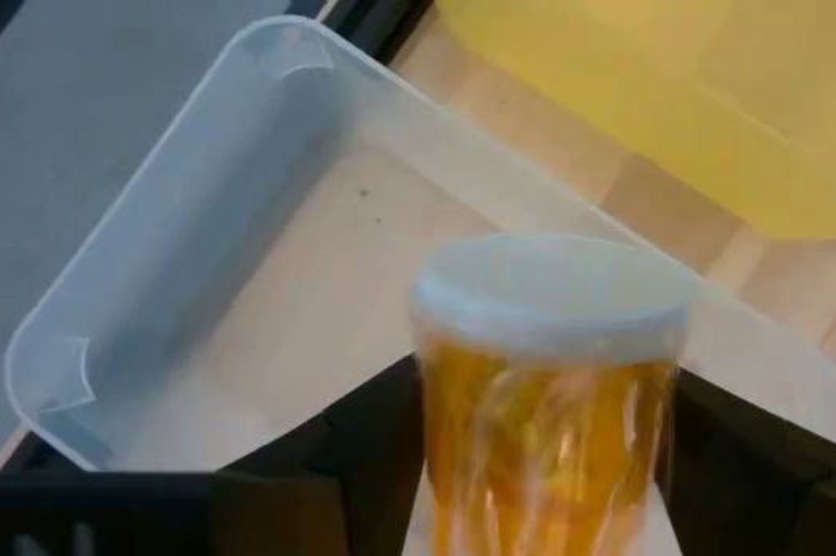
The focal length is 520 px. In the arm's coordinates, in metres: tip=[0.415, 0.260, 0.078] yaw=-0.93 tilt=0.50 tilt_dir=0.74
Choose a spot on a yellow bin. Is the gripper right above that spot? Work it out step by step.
Yellow bin: pixel (808, 104)
Where the gripper would land: (536, 381)
Gap right in the image ≈ 0.101 m
Gap up in the image ≈ 0.095 m
Image right, in the arm's axes = (cos(yaw), sin(yaw)) = (cos(-0.93), sin(-0.93)) = (0.598, -0.802)
Image up, in the arm's axes = (-sin(yaw), cos(yaw)) = (0.802, 0.598)
Move = gap right · image right + gap up · image up = 0.101 · (0.598, -0.802) + 0.095 · (0.802, 0.598) = (0.137, -0.024) m
New position = tip + move = (0.415, 0.260) + (0.137, -0.024) = (0.552, 0.236) m
Length of the move = √(0.137² + (-0.024)²) = 0.139 m
Lined up (within 0.02 m)? 0.139 ≥ 0.02, so no
